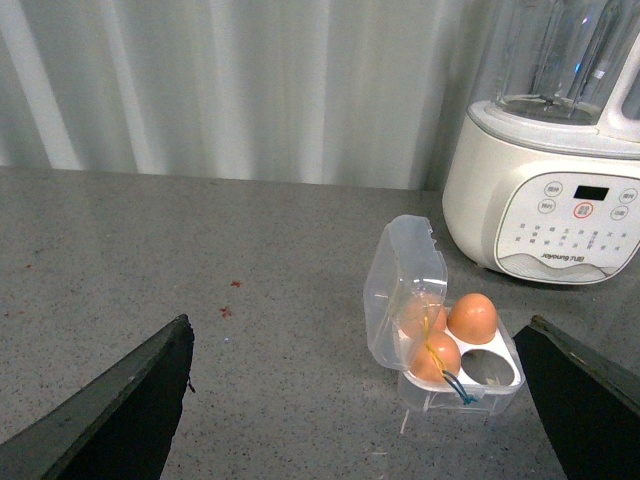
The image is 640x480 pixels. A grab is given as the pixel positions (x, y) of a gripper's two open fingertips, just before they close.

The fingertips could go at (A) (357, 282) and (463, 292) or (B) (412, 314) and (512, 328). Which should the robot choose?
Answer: A

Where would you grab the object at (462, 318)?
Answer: [[356, 259], [461, 291]]

